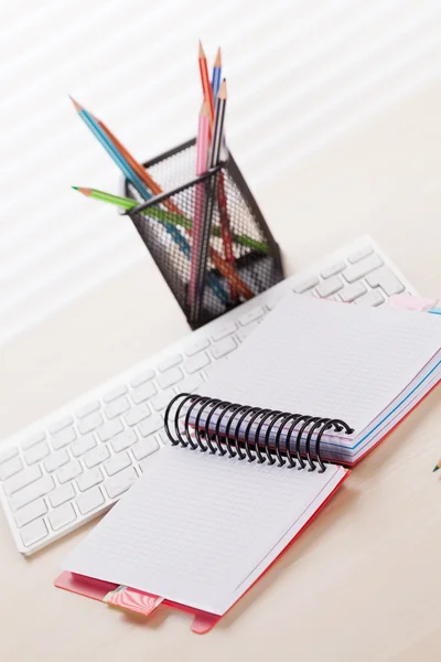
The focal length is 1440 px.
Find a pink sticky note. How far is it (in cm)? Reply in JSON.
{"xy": [132, 600], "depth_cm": 78.4}
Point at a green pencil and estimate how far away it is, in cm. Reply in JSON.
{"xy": [164, 215], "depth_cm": 88.3}
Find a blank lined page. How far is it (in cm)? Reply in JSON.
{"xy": [202, 526], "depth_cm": 80.1}
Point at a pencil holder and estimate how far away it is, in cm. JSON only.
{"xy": [226, 234], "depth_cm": 90.9}
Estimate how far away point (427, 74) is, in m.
1.06
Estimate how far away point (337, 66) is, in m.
1.13
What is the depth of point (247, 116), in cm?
115.1
